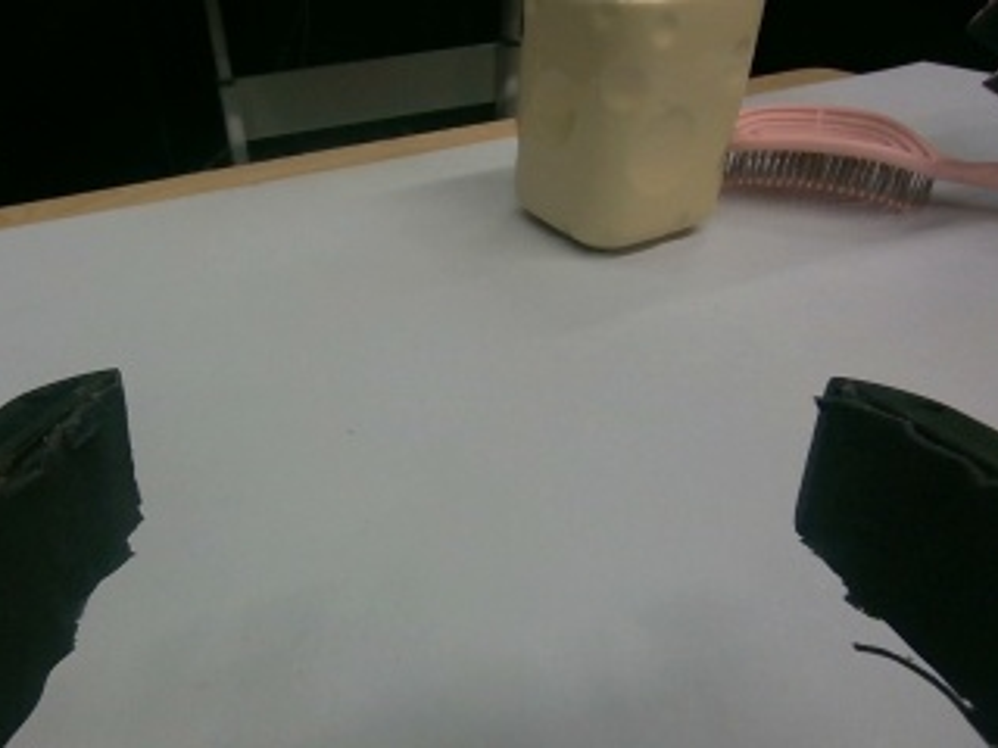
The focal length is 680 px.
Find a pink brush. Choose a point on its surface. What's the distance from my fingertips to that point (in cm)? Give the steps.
Where the fingertips would meet: pixel (460, 419), depth ≈ 11.4 cm
Pink brush: pixel (831, 151), depth ≈ 34.2 cm
Forward = object depth − fingertip depth = 34.2 − 11.4 = 22.8 cm
Right of the fingertips ≈ 20.9 cm
Down from the fingertips ≈ -12.2 cm
Total distance = √(forward² + right² + down²) = √(22.8² + 20.9² + (-12.2)²) = 33.2 cm
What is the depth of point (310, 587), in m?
0.182
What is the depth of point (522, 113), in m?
0.333
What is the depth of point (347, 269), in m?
0.327
